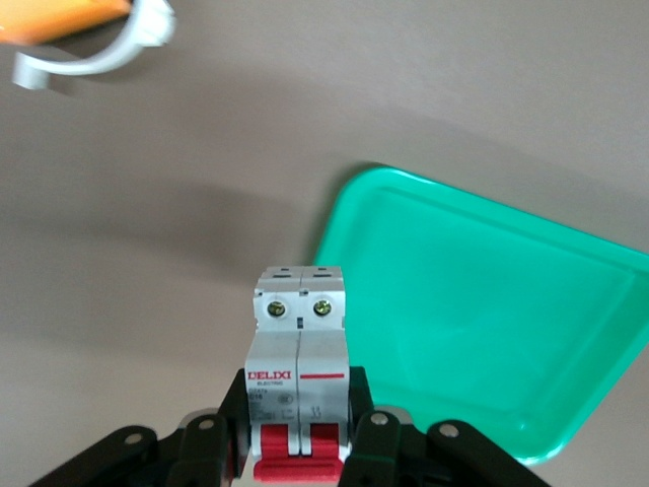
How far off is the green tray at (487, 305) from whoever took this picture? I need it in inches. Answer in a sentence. It's roughly 14.5 inches from the lens.
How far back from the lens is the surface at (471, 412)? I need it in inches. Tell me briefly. Close to 16.7 inches.
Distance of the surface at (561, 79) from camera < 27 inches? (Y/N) Y
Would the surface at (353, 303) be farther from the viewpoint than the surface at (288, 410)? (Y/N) Y
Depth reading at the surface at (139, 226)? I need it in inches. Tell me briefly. Close to 12.5 inches.
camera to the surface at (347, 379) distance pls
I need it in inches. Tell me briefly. 5.4 inches, roughly.
